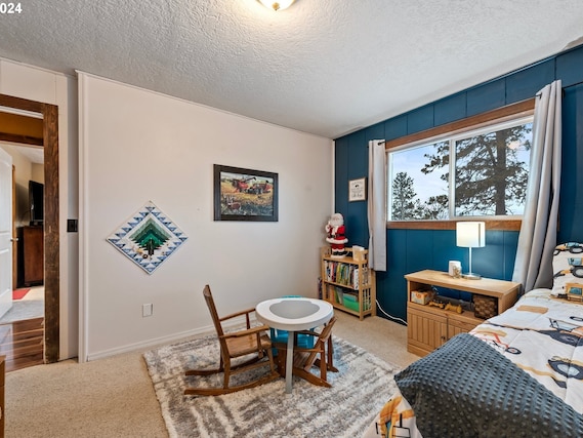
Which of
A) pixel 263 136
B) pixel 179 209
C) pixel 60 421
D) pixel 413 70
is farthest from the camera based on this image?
pixel 263 136

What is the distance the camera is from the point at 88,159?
7.52 ft

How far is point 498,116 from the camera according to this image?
2183mm

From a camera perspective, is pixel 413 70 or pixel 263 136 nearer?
pixel 413 70

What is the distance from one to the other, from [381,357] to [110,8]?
3173 mm

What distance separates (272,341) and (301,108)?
7.79 feet

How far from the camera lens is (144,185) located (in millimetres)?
2539

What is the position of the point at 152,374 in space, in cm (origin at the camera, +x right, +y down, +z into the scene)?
(-107, 120, 201)

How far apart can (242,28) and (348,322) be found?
2987 millimetres

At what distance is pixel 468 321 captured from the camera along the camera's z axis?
194cm

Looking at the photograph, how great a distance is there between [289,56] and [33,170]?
6.34m

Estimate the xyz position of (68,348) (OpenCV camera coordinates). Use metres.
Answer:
(-1.92, 1.12, 2.29)

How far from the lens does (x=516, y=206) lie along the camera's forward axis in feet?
6.99

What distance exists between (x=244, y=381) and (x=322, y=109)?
2.73 meters

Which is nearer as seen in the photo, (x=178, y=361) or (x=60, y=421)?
(x=60, y=421)

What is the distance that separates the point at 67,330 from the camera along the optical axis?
2.29 m

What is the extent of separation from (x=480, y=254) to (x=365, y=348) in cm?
139

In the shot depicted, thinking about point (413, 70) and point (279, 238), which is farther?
point (279, 238)

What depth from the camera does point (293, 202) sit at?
352cm

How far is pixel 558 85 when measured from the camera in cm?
180

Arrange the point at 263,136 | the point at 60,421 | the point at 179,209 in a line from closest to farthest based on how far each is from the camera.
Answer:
the point at 60,421 < the point at 179,209 < the point at 263,136

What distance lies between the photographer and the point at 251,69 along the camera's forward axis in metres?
2.15

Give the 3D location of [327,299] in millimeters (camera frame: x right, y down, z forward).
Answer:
(525, 1142, 3597)
